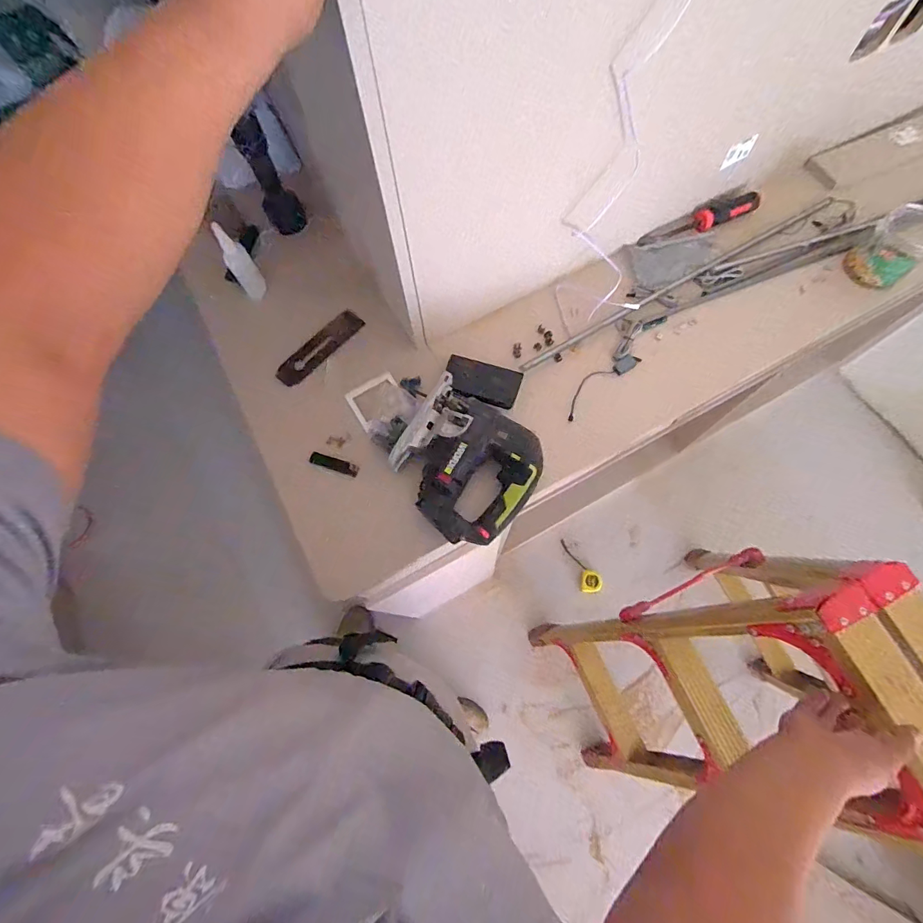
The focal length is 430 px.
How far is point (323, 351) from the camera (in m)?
0.76
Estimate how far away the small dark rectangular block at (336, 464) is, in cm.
67.8
